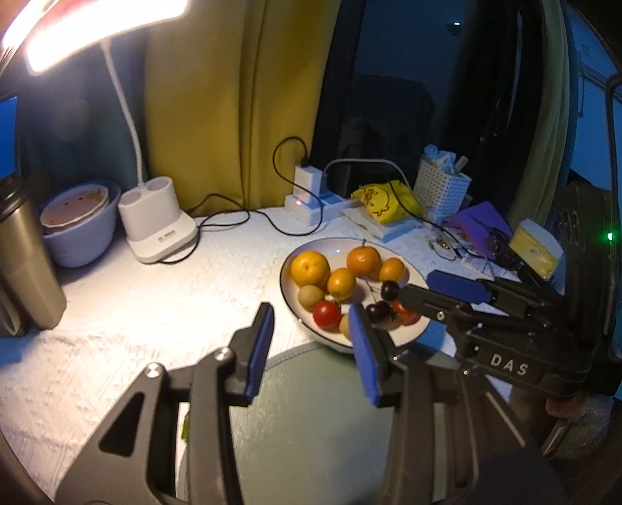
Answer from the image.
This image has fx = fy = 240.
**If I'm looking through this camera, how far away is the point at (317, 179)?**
38.3cm

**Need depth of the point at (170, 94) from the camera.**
22.2cm

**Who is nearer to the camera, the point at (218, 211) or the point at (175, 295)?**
the point at (175, 295)

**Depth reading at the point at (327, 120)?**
41.8cm

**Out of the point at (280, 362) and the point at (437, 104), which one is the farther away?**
the point at (437, 104)

